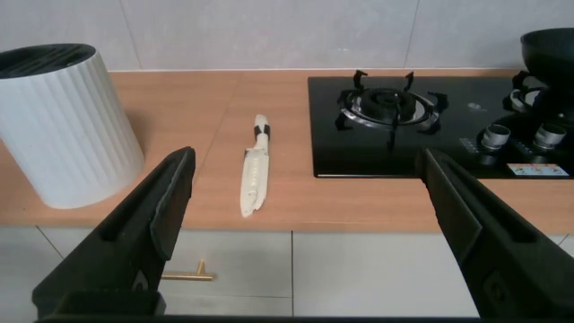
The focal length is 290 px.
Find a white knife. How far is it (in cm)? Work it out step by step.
Position in the image: (256, 162)
Opposite edges: (244, 165), (268, 167)
Apparent size = √((268 - 244)² + (167 - 165)²) = 24 px
Physical size ≈ 4.1 cm
Depth = focal length × physical size / apparent size = 290 × 4.1 / 24 = 49.5 cm
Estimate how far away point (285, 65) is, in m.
0.860
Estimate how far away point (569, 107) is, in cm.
59.6
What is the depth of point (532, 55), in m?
0.587
